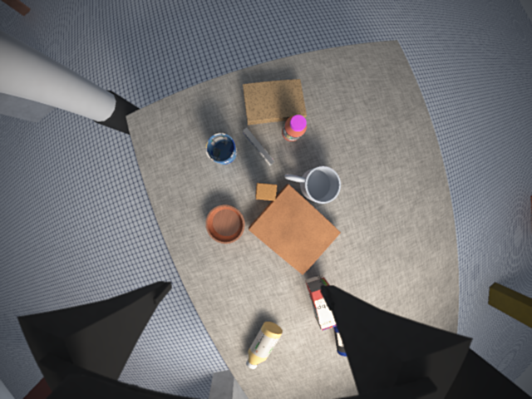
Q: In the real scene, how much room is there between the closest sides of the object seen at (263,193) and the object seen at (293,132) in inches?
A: approx. 4.1 in
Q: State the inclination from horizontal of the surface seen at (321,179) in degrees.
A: approx. 0°
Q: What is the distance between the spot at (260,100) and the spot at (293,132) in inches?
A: approx. 4.3 in
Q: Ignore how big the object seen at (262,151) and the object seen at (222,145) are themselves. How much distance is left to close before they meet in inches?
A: approx. 1.2 in
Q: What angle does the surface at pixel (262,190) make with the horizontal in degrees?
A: approx. 0°
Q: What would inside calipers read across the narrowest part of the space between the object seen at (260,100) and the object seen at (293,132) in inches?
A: approx. 0.2 in
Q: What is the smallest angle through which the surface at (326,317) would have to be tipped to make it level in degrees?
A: approx. 0°
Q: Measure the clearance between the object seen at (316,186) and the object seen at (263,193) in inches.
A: approx. 1.1 in
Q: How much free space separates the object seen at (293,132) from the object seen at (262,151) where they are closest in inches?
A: approx. 2.1 in
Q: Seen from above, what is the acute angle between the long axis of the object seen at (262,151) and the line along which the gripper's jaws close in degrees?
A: approx. 51°
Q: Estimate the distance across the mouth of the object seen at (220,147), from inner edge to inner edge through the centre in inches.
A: approx. 2.1 in
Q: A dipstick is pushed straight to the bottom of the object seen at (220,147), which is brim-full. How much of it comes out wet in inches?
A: approx. 2.7 in
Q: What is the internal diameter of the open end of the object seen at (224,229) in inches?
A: approx. 3.1 in
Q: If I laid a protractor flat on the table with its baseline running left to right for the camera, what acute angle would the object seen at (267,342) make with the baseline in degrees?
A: approx. 65°
